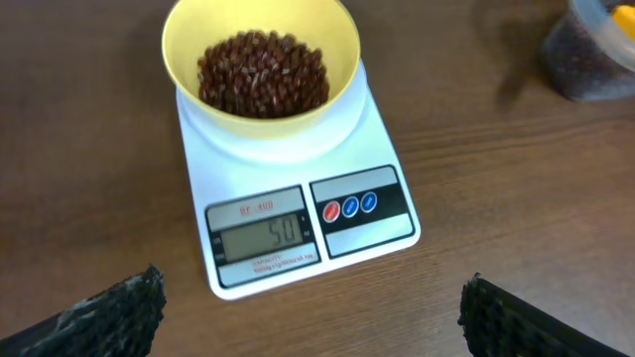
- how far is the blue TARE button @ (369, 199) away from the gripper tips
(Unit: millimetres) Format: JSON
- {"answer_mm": 149}
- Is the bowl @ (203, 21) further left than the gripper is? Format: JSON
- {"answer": true}
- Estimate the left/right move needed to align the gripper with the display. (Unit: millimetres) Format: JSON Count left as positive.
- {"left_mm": 30}
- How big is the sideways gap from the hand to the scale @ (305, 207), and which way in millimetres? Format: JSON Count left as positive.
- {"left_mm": 8}
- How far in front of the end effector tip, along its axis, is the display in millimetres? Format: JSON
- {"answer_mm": 110}
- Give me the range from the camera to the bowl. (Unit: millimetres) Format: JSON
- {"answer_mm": 218}
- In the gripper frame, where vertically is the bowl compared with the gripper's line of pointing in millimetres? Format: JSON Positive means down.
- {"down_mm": -73}
